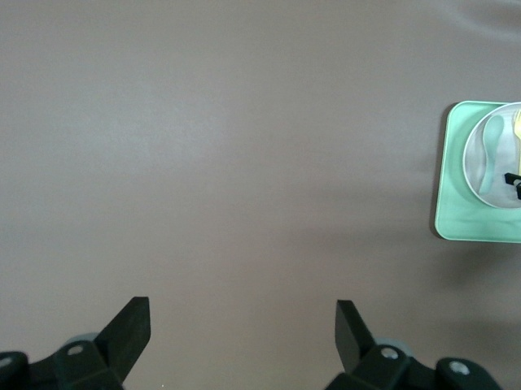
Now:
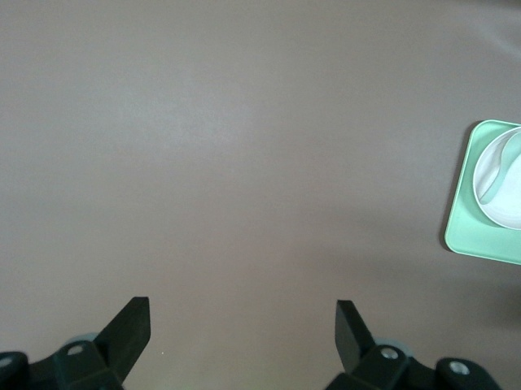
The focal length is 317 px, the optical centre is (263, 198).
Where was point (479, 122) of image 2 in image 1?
[455, 104]
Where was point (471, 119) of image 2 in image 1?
[446, 102]
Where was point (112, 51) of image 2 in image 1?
[62, 76]
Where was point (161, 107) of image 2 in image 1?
[124, 130]
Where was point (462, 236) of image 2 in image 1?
[453, 221]
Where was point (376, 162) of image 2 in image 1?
[357, 159]
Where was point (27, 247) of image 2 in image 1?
out of view
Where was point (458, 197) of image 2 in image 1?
[444, 183]
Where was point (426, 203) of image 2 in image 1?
[412, 193]
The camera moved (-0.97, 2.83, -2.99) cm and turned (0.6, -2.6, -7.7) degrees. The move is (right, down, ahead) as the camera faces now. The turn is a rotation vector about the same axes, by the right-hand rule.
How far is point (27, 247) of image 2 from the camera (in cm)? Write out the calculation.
Match in image 1: out of view, so can't triangulate
Depth ≈ 67.8 cm
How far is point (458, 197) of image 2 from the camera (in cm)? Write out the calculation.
Match in image 1: (444, 183)
Lens distortion: small
With the camera's turn undone = (444, 183) rotated by (-0.6, 2.6, 7.7) degrees = (464, 212)
Parallax in y = 212 - 197 = 15 px
Pixels from centre = 212 - 198 = 14 px
Depth = (focal length × move down - pixels from centre × move ahead) / parallax = (317 × 2.83 - 14 × (-2.99)) / 15 = (897.11 - (-41.86)) / 15 = 938.97 / 15 = 62.6 cm
